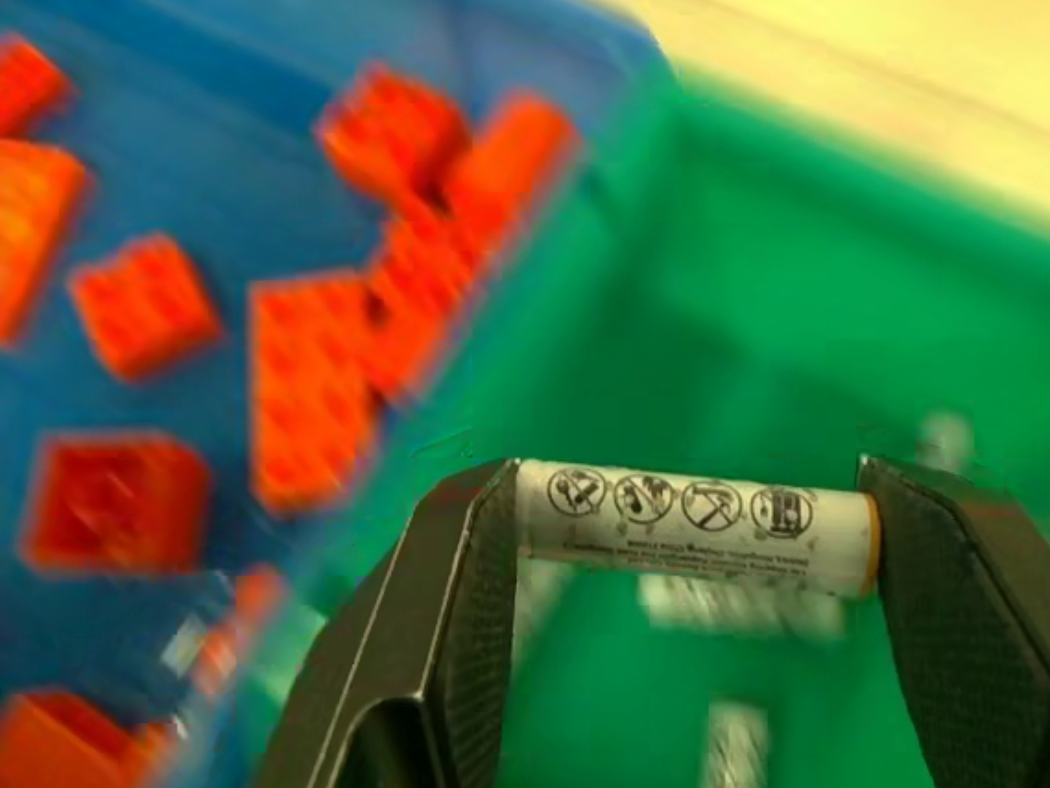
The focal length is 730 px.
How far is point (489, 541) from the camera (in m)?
0.083
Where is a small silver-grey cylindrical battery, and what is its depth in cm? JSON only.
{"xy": [620, 519], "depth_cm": 9.6}
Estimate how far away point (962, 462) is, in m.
0.170
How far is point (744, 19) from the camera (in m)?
0.233
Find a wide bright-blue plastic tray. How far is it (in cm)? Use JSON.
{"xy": [187, 96], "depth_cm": 23.0}
